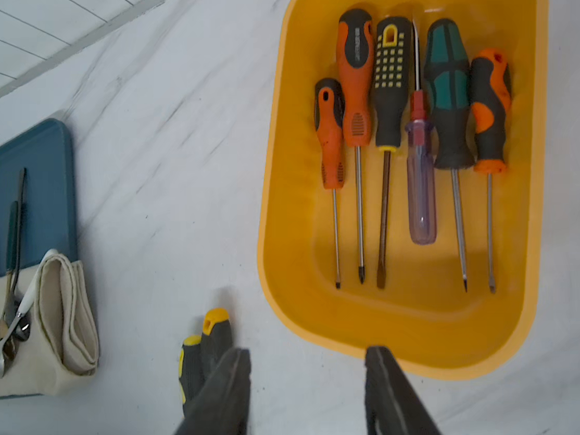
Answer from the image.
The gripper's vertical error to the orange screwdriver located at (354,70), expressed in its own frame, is 3.0cm up.
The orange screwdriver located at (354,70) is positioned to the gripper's right.
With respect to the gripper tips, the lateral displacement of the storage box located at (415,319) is 7.5cm right.
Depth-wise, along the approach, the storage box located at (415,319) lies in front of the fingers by 11.5cm.
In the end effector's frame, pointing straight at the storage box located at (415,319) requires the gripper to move down.
